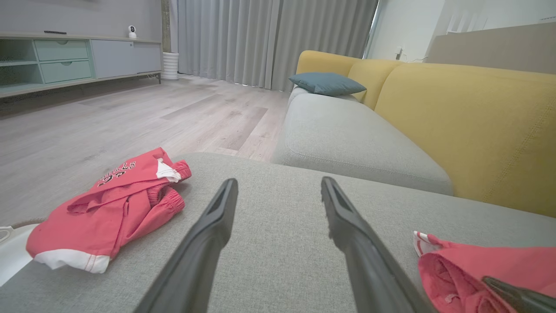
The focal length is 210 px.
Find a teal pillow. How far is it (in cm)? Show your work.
Location: (329, 84)
Edge pixels: (294, 83), (361, 85)
Size in the image = √((361 - 294)² + (85 - 83)²) = 67 px
Physical size ≈ 54.4 cm
Distance = focal length · physical size / size in the image = 210 · 54.4 / 67 = 170.5 cm
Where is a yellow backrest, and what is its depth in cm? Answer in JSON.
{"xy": [474, 112], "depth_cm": 66.2}
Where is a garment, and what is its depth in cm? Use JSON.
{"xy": [130, 202], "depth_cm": 25.7}
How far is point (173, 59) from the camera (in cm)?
292.7
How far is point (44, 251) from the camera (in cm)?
19.7
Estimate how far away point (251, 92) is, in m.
3.136
